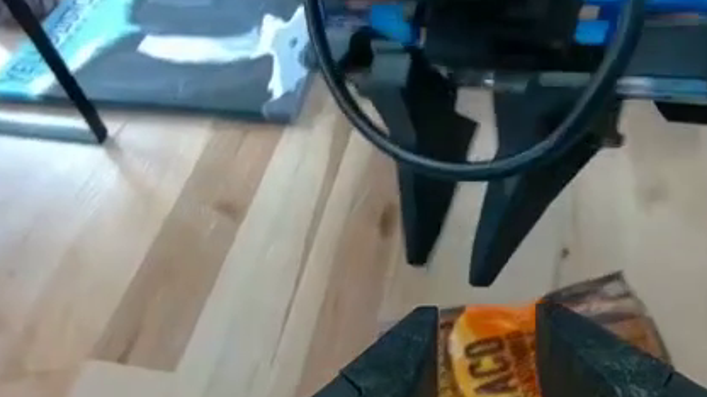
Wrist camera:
- Work out how far the surface at (158, 143) is from the surface at (310, 211).
[A] 53 mm
[B] 116 mm
- [B]
- So how far away from us is the surface at (158, 143) in this picture?
[A] 716 mm
[B] 367 mm
- [B]
- Estimate the real-world distance between the surface at (386, 85) and the surface at (701, 224).
[A] 837 mm
[B] 200 mm
[C] 323 mm
[D] 520 mm
- [B]
- What's the camera depth reading for the surface at (401, 294)?
[A] 276 mm
[B] 87 mm
[C] 155 mm
[D] 490 mm
- [A]
- Guess how far the surface at (75, 114) is from the lens.
[A] 391 mm
[B] 173 mm
[C] 588 mm
[D] 260 mm
- [A]
